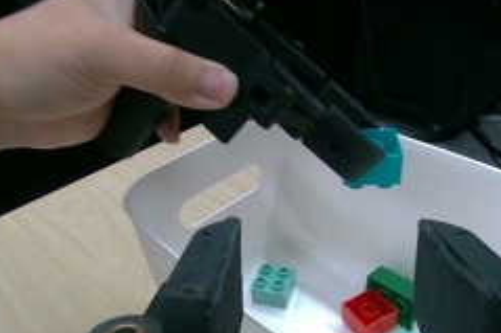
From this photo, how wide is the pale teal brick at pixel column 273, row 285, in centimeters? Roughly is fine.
3 cm
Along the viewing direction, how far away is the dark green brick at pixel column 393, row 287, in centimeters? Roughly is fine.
36 cm
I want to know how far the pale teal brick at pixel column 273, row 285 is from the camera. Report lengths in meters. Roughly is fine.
0.39 m
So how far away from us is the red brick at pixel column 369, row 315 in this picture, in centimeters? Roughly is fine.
36 cm
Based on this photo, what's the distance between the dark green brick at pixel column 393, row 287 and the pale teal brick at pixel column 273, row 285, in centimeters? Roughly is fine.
10 cm
